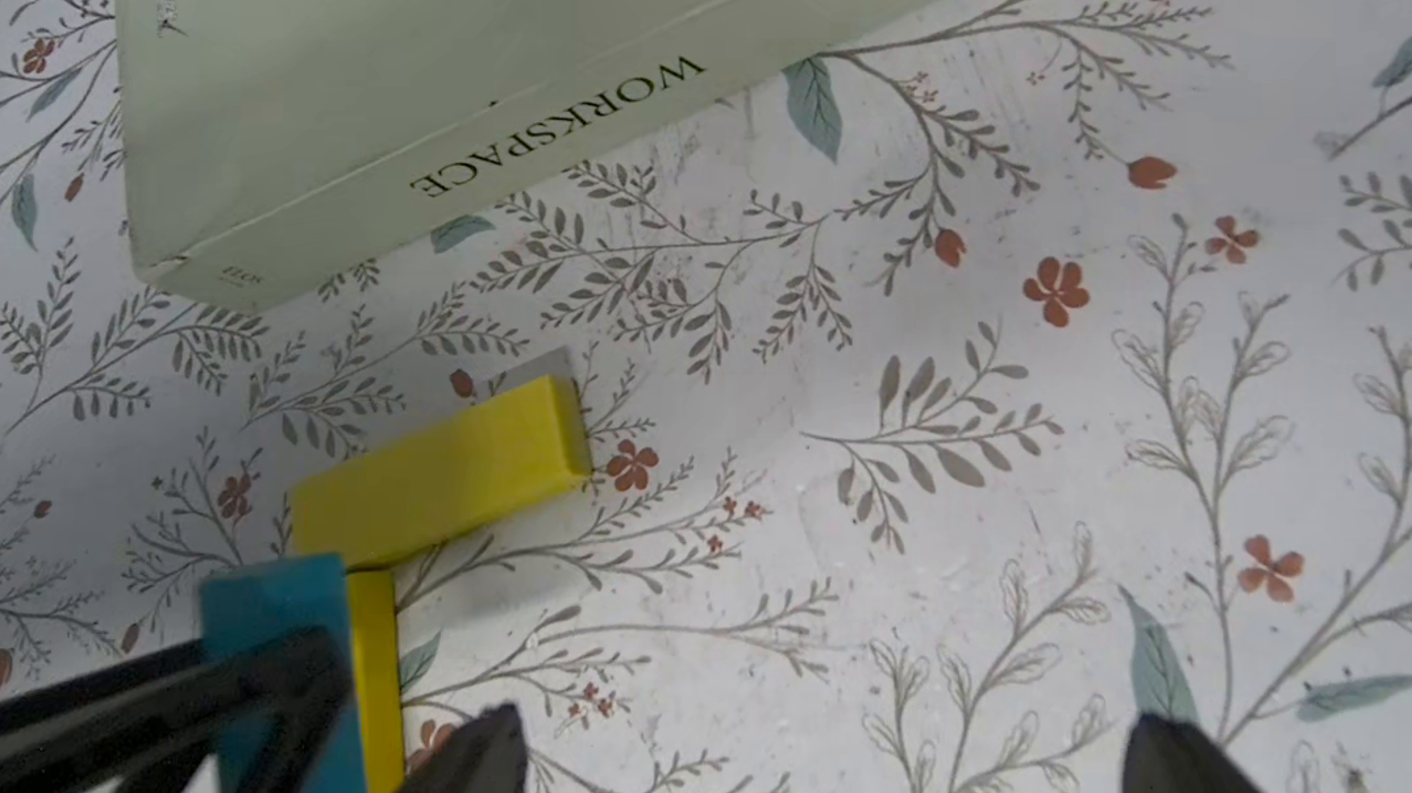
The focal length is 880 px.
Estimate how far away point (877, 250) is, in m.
0.255
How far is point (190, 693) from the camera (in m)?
0.150
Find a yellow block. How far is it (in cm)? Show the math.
Location: (499, 458)
Opposite edges: (294, 540), (581, 423)
Apparent span = √((581 − 294)² + (540 − 423)²) = 310 px
Physical span ≈ 9.2 cm
Depth = focal length × physical span ÷ apparent span = 880 × 9.2 ÷ 310 = 26.1 cm
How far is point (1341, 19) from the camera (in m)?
0.240
